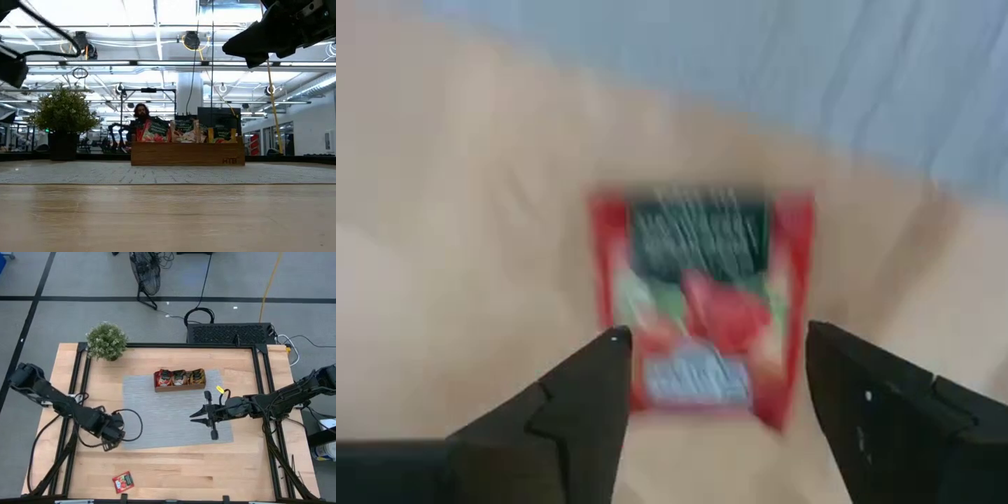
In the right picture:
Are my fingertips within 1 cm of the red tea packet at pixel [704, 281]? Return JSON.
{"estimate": false}

